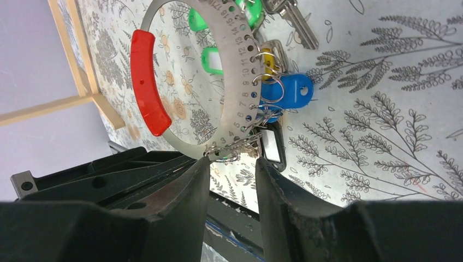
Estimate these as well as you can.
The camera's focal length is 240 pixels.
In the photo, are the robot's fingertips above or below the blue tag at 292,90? Below.
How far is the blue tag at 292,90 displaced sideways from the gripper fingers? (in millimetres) Right 38 millimetres.
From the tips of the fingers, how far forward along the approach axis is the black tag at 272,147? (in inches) 1.4 inches.
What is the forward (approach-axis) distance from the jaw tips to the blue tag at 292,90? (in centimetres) 3.4 centimetres.
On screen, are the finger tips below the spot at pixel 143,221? No.
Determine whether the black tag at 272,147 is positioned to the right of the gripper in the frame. Yes.
